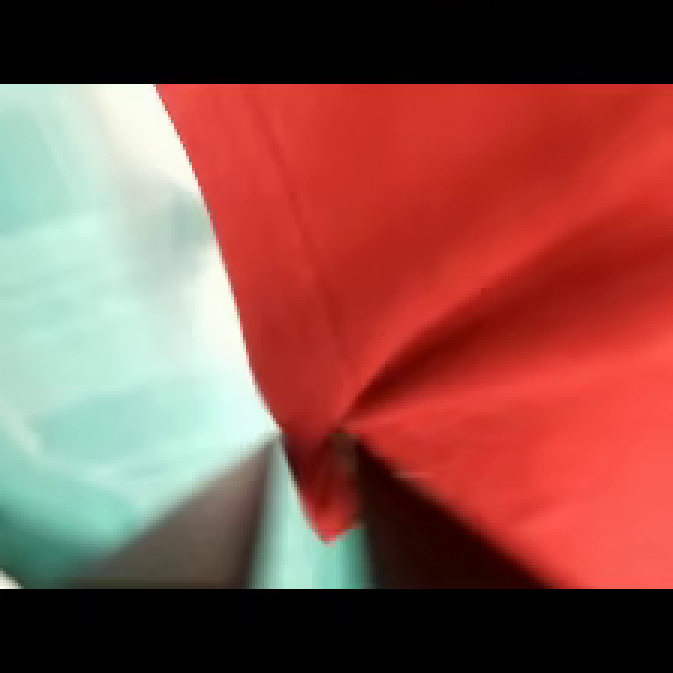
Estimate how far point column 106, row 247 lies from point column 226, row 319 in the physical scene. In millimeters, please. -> Roughly 39 millimetres
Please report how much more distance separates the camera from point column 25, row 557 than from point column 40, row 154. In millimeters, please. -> Roughly 50 millimetres
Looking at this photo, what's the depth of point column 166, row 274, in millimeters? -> Roughly 206 millimetres
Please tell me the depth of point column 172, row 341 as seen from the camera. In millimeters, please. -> Roughly 213 millimetres
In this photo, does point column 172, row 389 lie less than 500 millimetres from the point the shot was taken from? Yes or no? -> Yes
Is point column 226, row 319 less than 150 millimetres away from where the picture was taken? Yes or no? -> No
